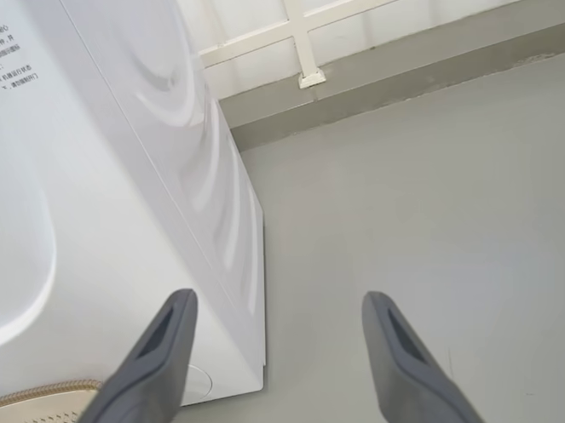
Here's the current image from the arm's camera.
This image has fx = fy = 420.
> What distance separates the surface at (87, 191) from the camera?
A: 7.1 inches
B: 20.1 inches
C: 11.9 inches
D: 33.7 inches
C
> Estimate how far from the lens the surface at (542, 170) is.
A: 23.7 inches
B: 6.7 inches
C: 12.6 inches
A
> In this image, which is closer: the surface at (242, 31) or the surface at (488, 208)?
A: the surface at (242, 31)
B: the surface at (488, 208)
B
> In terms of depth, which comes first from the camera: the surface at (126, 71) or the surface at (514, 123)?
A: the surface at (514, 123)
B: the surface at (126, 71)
B
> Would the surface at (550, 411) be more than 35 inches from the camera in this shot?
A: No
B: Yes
A
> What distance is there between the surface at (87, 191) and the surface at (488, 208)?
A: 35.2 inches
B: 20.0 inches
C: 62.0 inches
B
